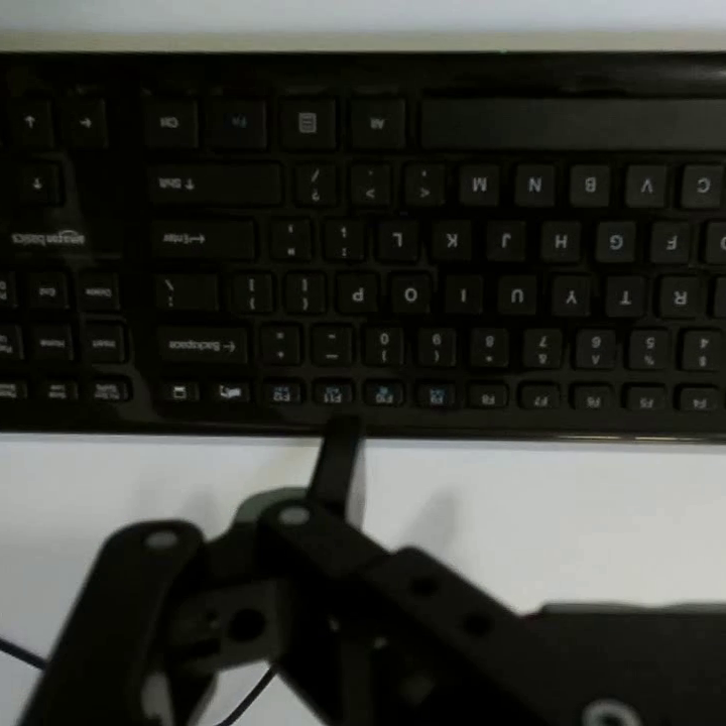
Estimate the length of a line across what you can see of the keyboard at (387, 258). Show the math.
Real size ≈ 13.4 cm
Edge pixels: (387, 53), (387, 435)
Size in the image = 435 − 53 = 382 px
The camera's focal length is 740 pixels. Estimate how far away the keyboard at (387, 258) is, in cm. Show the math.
Distance from the camera = focal length × real size ÷ size in the image = 740 × 13.4 ÷ 382 = 26.0 cm
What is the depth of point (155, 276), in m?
0.27
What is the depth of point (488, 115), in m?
0.25
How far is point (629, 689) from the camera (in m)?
0.08
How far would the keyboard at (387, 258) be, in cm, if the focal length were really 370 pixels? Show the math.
Distance from the camera = focal length × real size ÷ size in the image = 370 × 13.4 ÷ 382 = 13.0 cm
